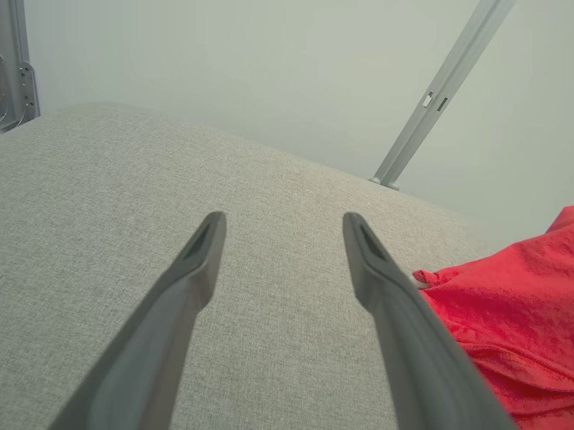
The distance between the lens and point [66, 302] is 19.5 centimetres.
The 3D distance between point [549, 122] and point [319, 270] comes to 83.2 centimetres.
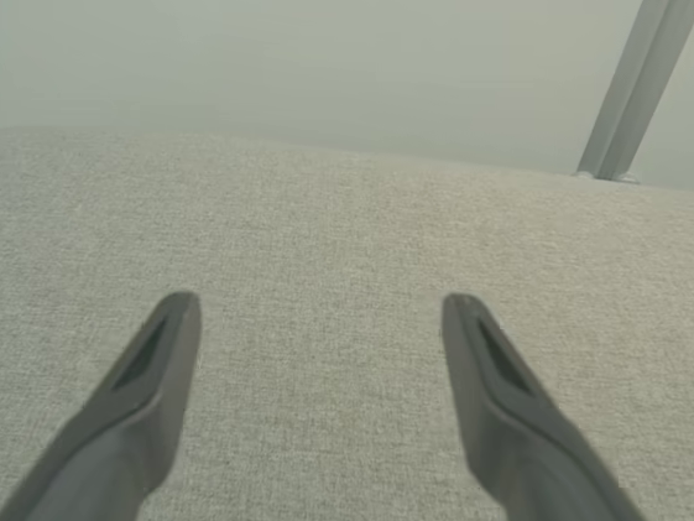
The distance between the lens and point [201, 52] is 71.1 centimetres.
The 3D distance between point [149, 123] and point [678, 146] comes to 67.9 centimetres.
